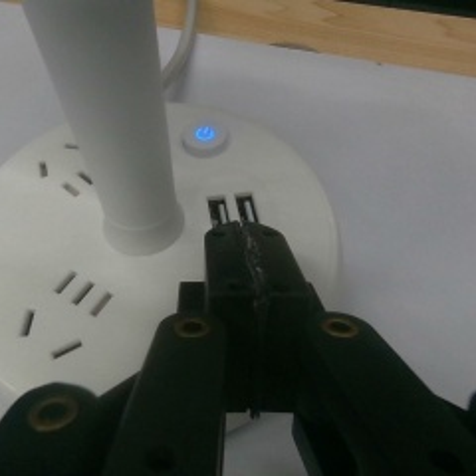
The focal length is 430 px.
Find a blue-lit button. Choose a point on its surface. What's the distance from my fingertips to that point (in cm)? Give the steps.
Where the fingertips would meet: at (231, 262), depth: about 11.2 cm
Blue-lit button: at (203, 137), depth: about 14.8 cm
Ahead = object depth - fingertip depth = 14.8 - 11.2 = 3.6 cm
Right of the fingertips: about -0.7 cm
Down from the fingertips: about -4.1 cm
Total distance = sqrt(ahead^2 + right^2 + down^2) = sqrt(3.6^2 + (-0.7)^2 + (-4.1)^2) = 5.5 cm
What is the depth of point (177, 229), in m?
0.125
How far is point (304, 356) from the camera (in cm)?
7.2
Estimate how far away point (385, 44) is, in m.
0.270
